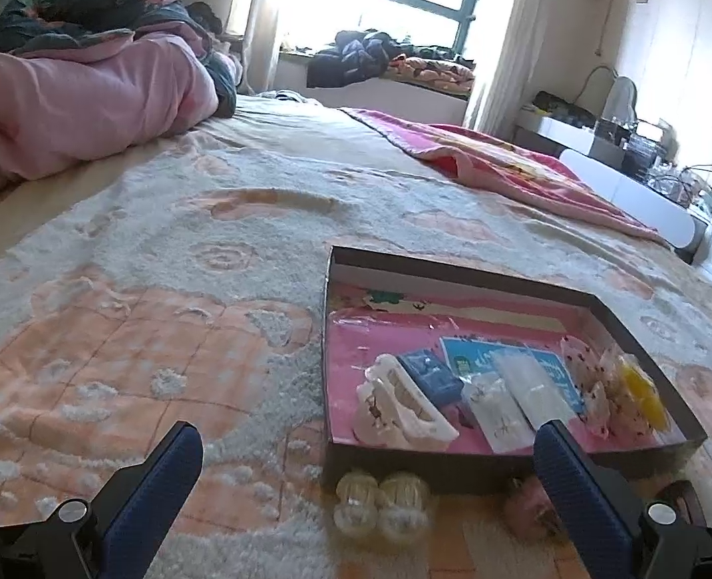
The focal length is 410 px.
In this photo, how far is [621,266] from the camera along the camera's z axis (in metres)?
0.644

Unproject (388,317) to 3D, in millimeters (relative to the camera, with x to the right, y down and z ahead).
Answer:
(28, 24, 353)

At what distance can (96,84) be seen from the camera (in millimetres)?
513

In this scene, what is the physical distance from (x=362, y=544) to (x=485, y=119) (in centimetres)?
299.1

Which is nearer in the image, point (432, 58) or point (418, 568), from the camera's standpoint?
point (418, 568)

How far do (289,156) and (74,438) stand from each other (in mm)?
689

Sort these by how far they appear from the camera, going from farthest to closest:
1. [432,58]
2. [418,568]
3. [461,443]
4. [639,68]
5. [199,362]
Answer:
1. [432,58]
2. [639,68]
3. [199,362]
4. [461,443]
5. [418,568]

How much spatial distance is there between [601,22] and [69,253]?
11.883ft

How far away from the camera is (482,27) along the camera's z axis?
2.663 metres

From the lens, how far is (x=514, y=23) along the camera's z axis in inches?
91.04

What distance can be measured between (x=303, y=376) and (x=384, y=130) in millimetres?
1117

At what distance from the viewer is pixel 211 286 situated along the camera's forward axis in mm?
350

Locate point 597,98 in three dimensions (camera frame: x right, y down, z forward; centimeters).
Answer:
(186.2, -152.1, 255.5)

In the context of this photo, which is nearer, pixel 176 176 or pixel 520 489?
pixel 520 489

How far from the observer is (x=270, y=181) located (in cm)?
61.2

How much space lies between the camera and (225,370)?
0.262 meters

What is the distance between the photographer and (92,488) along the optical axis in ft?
0.517
